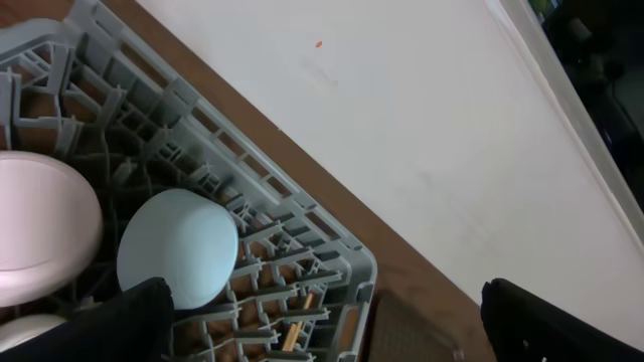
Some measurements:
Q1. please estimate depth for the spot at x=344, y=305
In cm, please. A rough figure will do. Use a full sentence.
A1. Measured from the camera, the spot at x=344, y=305 is 45 cm away.

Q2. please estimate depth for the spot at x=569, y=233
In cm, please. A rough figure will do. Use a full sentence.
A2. Measured from the camera, the spot at x=569, y=233 is 58 cm away.

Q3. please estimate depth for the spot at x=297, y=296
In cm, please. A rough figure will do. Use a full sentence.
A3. Measured from the camera, the spot at x=297, y=296 is 47 cm away.

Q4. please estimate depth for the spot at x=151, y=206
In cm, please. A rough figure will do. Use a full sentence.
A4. Measured from the camera, the spot at x=151, y=206 is 29 cm away.

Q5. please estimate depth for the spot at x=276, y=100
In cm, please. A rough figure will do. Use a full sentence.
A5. Measured from the camera, the spot at x=276, y=100 is 53 cm away.

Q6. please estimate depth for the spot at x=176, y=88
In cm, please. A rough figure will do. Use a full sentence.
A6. Measured from the camera, the spot at x=176, y=88 is 36 cm away.

